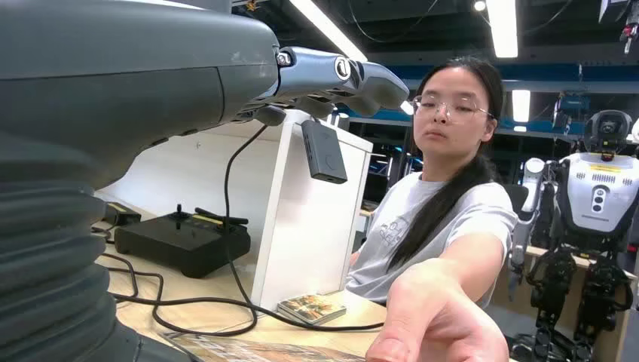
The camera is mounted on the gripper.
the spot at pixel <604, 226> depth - 60.7 inches
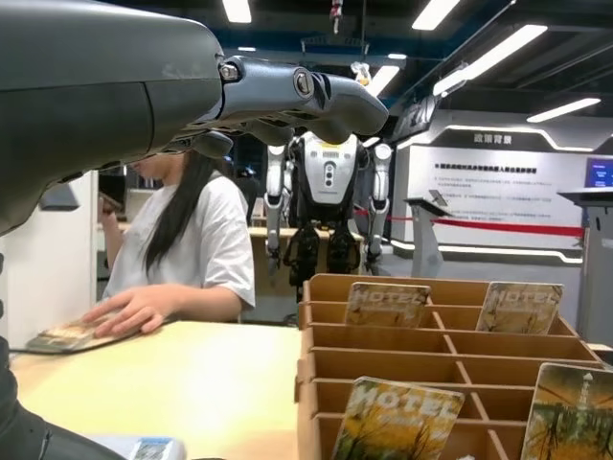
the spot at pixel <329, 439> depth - 8.7 inches
